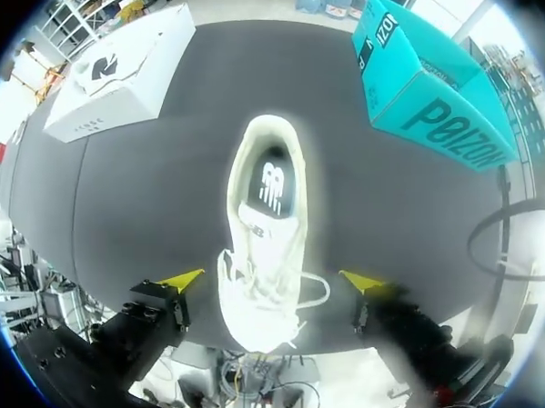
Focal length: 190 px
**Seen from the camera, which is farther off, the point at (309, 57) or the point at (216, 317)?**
point at (309, 57)

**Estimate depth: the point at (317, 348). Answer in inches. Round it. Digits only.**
10

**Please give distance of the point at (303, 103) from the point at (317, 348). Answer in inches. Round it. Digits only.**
16

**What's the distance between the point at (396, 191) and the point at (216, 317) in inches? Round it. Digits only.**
14

